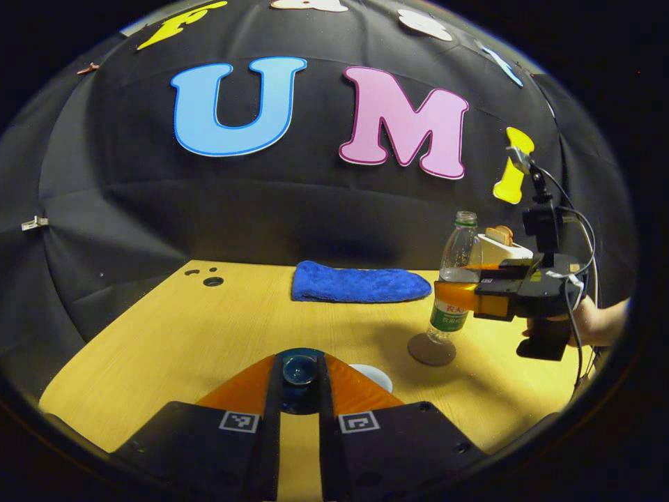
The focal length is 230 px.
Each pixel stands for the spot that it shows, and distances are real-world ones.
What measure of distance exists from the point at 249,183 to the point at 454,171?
538mm

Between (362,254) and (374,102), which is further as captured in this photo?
(362,254)

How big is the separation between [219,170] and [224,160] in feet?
0.096

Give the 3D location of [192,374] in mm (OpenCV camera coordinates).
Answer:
(-191, 200, 222)

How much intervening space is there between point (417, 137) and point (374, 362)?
0.552 meters

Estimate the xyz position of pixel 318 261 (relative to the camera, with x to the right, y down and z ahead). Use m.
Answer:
(-0.045, 0.034, 0.614)

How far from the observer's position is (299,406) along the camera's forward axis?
10.0 cm

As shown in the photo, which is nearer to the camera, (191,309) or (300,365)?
(300,365)

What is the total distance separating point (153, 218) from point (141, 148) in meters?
0.237

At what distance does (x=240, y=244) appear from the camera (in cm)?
56.0

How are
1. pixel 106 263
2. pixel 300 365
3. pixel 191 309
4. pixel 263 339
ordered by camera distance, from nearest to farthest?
1. pixel 300 365
2. pixel 263 339
3. pixel 191 309
4. pixel 106 263

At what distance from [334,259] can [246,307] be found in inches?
11.21

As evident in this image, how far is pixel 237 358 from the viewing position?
278mm

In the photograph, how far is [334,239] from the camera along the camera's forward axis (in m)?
0.582

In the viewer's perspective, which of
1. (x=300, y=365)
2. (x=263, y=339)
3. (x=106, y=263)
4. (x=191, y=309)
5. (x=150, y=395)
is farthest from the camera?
(x=106, y=263)

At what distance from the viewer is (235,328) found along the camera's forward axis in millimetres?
350

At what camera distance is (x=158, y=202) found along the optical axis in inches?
17.59

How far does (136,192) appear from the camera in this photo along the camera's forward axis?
0.410m

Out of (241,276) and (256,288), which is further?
(241,276)

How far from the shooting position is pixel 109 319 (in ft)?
1.349

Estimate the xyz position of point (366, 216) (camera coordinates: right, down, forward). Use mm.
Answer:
(82, -99, 559)

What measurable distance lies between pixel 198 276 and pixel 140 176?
0.368 m

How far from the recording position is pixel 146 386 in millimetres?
164
